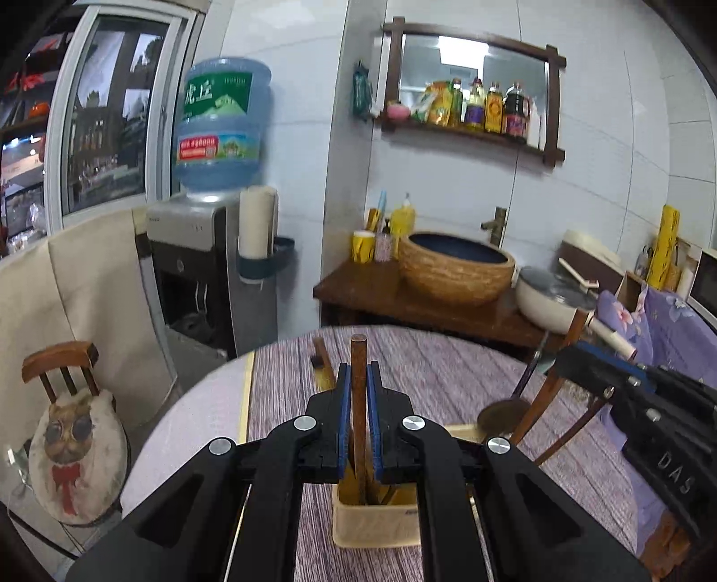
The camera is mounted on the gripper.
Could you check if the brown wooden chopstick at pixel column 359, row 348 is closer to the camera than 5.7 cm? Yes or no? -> No
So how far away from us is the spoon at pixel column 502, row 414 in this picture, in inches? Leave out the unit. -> 6.6
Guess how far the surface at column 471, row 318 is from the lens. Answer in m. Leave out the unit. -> 0.704
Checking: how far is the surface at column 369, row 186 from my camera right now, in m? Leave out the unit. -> 1.065
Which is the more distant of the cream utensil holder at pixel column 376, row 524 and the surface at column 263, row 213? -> surface at column 263, row 213
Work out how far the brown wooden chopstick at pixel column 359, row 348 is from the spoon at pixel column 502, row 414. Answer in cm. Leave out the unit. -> 13.3
